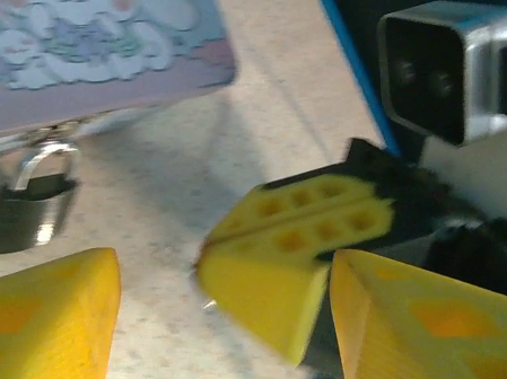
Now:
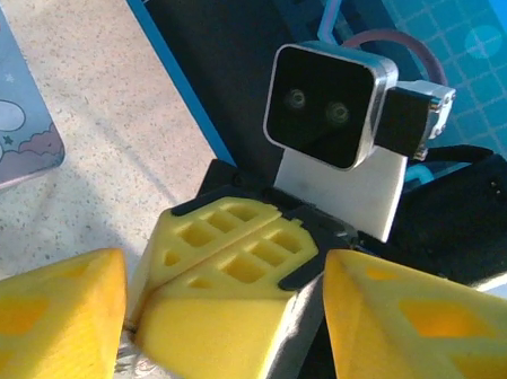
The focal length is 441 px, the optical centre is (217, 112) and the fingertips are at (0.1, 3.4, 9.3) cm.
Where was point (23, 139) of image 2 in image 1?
[195, 43]
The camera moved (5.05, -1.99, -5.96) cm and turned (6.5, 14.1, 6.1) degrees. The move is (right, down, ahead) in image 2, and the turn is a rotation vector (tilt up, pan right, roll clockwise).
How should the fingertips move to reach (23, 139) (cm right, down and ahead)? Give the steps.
In image 1: (195, 43)
Lens distortion: small
Corrected for the turn = (195, 43) rotated by (-6.5, -14.1, -6.1) degrees = (79, 101)
Shift in x = 79 − 23 = 56 px
Pixels from centre = 79 − 217 = -138 px
Depth = (focal length × move right − pixels from centre × move ahead) ÷ shift = (441 × 5.05 − (-138) × (-5.96)) ÷ 56 = (2227.05 − 822.48) ÷ 56 = 1404.57 ÷ 56 = 25.1 cm
Right of the camera = (x − centre x) × depth ÷ focal length = (23 − 217) × 25.1 ÷ 441 = -11.0 cm
Down from the camera = (y − centre y) × depth ÷ focal length = (139 − 112) × 25.1 ÷ 441 = 1.5 cm
Offset = (right, down, depth) − fingertips = (-11.0, 1.5, 25.1) − (0.1, 3.4, 9.3) = (-11.1, -1.9, 15.8) cm
Would the fingertips close on that exact spot? no
